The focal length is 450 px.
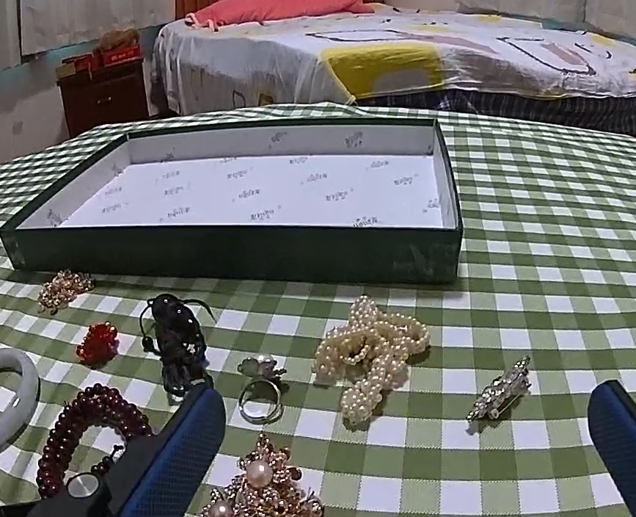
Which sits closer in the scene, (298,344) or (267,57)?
(298,344)

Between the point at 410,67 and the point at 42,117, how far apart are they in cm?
234.7

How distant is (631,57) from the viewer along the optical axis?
107.3cm

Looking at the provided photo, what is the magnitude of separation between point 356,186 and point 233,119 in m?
0.276

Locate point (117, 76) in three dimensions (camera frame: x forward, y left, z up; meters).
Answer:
(1.978, 1.044, 0.893)

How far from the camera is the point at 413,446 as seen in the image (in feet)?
0.521

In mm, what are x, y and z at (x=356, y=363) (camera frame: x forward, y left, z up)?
(187, -16, -44)

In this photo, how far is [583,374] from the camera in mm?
174

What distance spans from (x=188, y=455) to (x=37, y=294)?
0.243 metres

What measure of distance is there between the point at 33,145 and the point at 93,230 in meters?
2.571

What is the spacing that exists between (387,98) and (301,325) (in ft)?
1.865

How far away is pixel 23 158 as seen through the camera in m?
0.585

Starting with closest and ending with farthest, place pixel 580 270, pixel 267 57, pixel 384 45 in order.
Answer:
pixel 580 270 → pixel 384 45 → pixel 267 57

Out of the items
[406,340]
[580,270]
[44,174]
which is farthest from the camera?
[44,174]

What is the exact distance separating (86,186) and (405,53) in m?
0.534

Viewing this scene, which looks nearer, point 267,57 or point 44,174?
point 44,174

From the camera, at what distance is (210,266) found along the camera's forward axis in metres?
0.261

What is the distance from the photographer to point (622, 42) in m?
1.292

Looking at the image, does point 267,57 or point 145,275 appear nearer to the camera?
point 145,275

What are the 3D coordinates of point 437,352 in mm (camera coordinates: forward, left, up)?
(199, -54, -44)

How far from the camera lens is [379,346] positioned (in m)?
0.187

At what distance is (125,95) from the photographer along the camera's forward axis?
6.703ft

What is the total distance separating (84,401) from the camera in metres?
0.177
